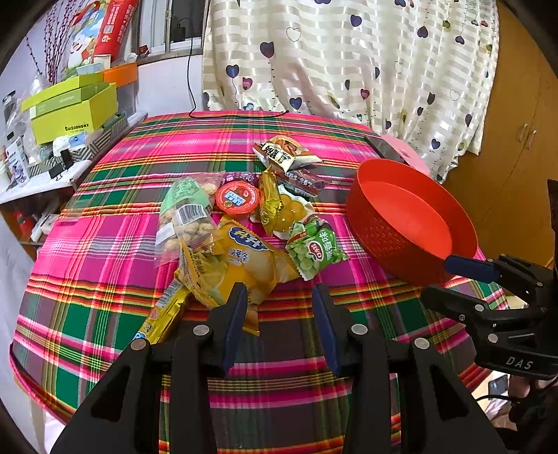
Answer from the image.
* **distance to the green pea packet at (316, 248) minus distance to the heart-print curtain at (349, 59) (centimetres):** -34.0
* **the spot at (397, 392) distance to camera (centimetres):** 13.3
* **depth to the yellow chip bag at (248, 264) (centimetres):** 15.4
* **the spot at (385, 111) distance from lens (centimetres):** 70.5
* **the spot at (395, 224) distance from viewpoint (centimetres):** 27.7
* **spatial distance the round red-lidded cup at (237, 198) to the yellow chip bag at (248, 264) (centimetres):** 9.1
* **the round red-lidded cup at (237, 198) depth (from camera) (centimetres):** 22.1
